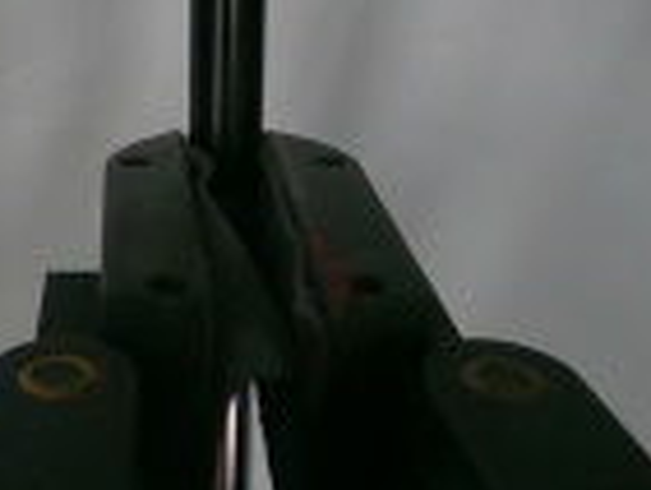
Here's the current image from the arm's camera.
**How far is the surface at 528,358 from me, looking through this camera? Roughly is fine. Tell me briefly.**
The surface at 528,358 lies at roughly 8 centimeters from the camera.

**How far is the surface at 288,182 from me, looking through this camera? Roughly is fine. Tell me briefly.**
The surface at 288,182 lies at roughly 9 centimeters from the camera.

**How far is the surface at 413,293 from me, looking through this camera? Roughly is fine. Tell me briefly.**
The surface at 413,293 lies at roughly 8 centimeters from the camera.

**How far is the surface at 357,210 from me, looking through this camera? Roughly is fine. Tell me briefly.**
The surface at 357,210 lies at roughly 9 centimeters from the camera.

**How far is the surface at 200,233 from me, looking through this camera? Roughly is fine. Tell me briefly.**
The surface at 200,233 lies at roughly 9 centimeters from the camera.

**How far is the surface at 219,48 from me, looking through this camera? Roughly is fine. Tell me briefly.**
The surface at 219,48 lies at roughly 9 centimeters from the camera.

